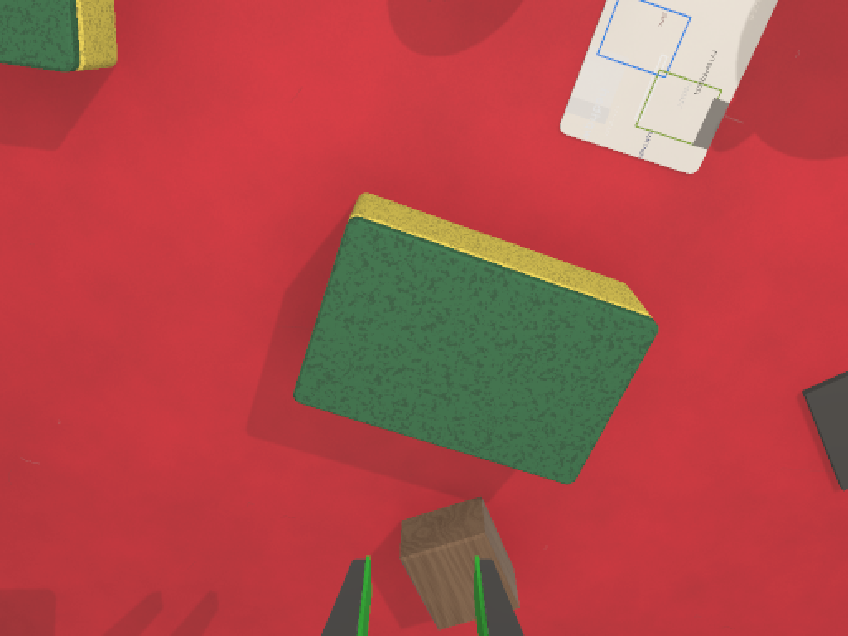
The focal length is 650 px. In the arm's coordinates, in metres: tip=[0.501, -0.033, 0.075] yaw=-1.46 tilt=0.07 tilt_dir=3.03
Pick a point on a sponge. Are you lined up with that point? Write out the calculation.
Sponge: pixel (471, 342)
Going straight down, the gripper lands at: (426, 350)
Offset right in the image ≈ 0.014 m
Offset up in the image ≈ 0.003 m
Image right, in the arm's axes = (cos(yaw), sin(yaw)) = (cos(-1.46), sin(-1.46)) = (0.111, -0.994)
Image up, in the arm's axes = (-sin(yaw), cos(yaw)) = (0.994, 0.111)
Move = offset right * image right + offset up * image up = 0.014 * (0.111, -0.994) + 0.003 * (0.994, 0.111) = (0.005, -0.014) m
Target = tip + move = (0.501, -0.033) + (0.005, -0.014) = (0.506, -0.047) m
Length of the move = sqrt(0.005^2 + (-0.014)^2) = 0.015 m
Lined up (within 0.02 m)? 0.015 < 0.02, so yes
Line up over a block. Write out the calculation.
Block: pixel (451, 557)
Going straight down, the gripper lands at: (426, 350)
Offset right in the image ≈ 0.010 m
Offset up in the image ≈ -0.107 m
Image right, in the arm's axes = (cos(yaw), sin(yaw)) = (cos(-1.46), sin(-1.46)) = (0.111, -0.994)
Image up, in the arm's axes = (-sin(yaw), cos(yaw)) = (0.994, 0.111)
Move = offset right * image right + offset up * image up = 0.010 * (0.111, -0.994) + (-0.107) * (0.994, 0.111) = (-0.105, -0.022) m
Target = tip + move = (0.501, -0.033) + (-0.105, -0.022) = (0.396, -0.055) m
Length of the move = sqrt((-0.105)^2 + (-0.022)^2) = 0.107 m
Already lined up (within 0.02 m)? 0.107 >= 0.02, so no
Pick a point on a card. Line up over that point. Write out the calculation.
Card: pixel (663, 77)
Going straight down, the gripper lands at: (426, 350)
Offset right in the image ≈ 0.081 m
Offset up in the image ≈ 0.087 m
Image right, in the arm's axes = (cos(yaw), sin(yaw)) = (cos(-1.46), sin(-1.46)) = (0.111, -0.994)
Image up, in the arm's axes = (-sin(yaw), cos(yaw)) = (0.994, 0.111)
Move = offset right * image right + offset up * image up = 0.081 * (0.111, -0.994) + 0.087 * (0.994, 0.111) = (0.095, -0.071) m
Target = tip + move = (0.501, -0.033) + (0.095, -0.071) = (0.596, -0.104) m
Length of the move = sqrt(0.095^2 + (-0.071)^2) = 0.119 m
Already lined up (within 0.02 m)? 0.119 >= 0.02, so no
